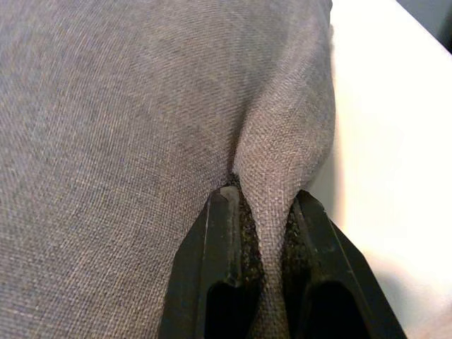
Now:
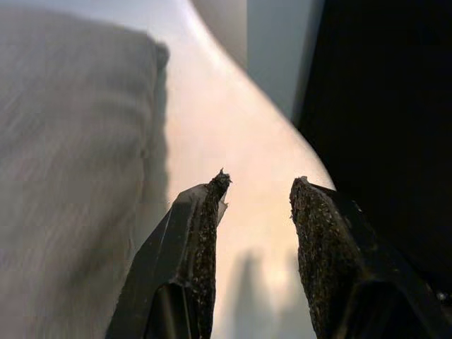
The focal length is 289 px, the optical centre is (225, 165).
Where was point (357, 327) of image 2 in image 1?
on the gripper
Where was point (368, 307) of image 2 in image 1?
on the gripper
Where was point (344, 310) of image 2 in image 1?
on the gripper
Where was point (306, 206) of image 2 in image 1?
on the gripper
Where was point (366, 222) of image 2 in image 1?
on the gripper
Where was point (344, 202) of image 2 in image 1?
on the gripper
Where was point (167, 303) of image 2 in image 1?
on the gripper
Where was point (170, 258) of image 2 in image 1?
on the gripper
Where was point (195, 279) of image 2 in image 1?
on the gripper
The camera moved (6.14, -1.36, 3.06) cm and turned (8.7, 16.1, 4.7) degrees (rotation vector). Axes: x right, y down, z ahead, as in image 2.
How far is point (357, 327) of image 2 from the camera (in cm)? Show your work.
In image 1: it moves with the camera, so can't triangulate
Depth by eye ≈ 6.4 cm
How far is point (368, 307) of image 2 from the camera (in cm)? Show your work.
In image 1: it moves with the camera, so can't triangulate
Depth by eye ≈ 6.2 cm
